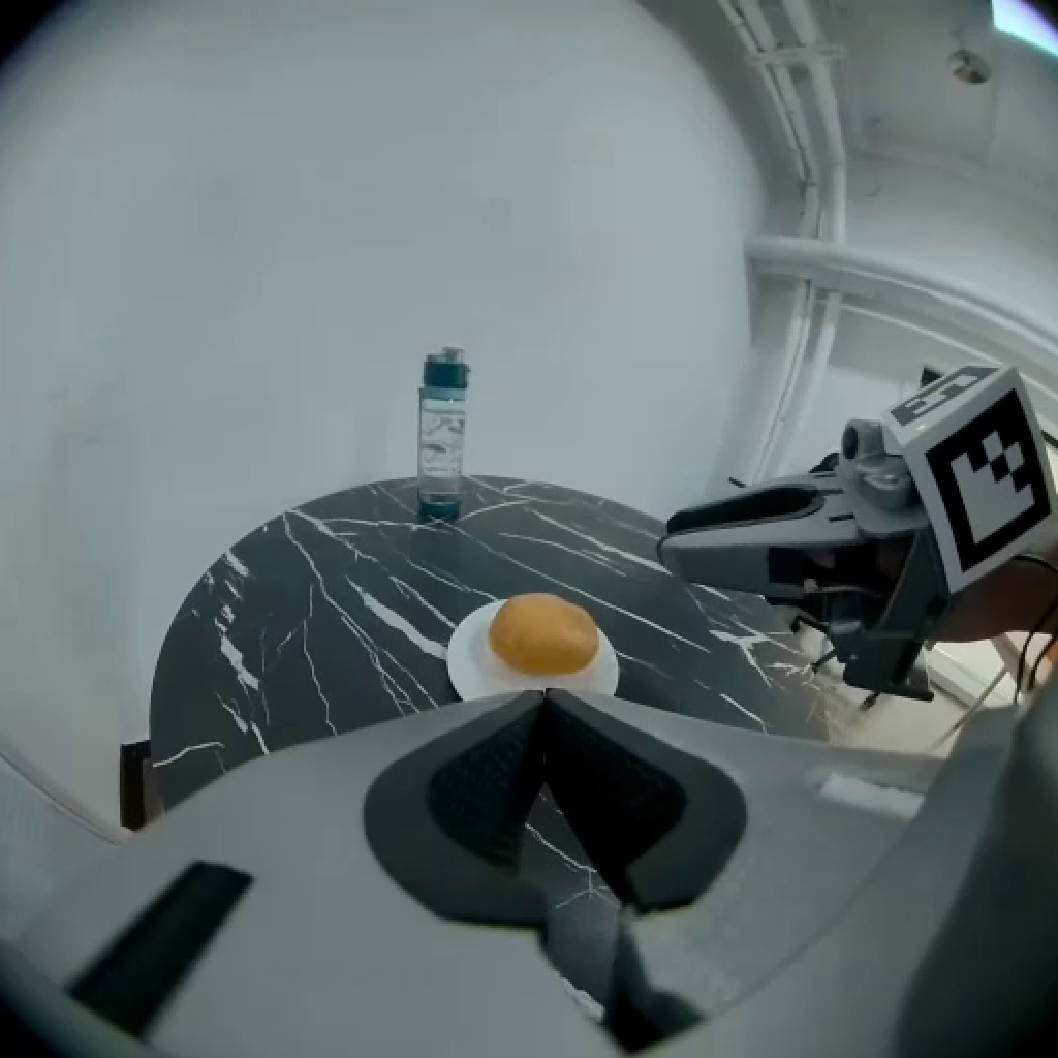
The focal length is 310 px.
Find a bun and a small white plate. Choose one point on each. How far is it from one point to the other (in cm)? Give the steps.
Bun: at (540, 633), depth ≈ 23.6 cm
Small white plate: at (476, 670), depth ≈ 24.5 cm
Difference in the image plane ≈ 6.5 cm
Depth difference = 24.5 - 23.6 = 0.9 cm
Straight-line distance = √(difference in the image plane² + depth difference²) = √(6.5² + 0.9²) = 6.6 cm
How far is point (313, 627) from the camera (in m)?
0.258
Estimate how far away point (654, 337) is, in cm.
110.1
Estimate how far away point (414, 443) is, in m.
0.698
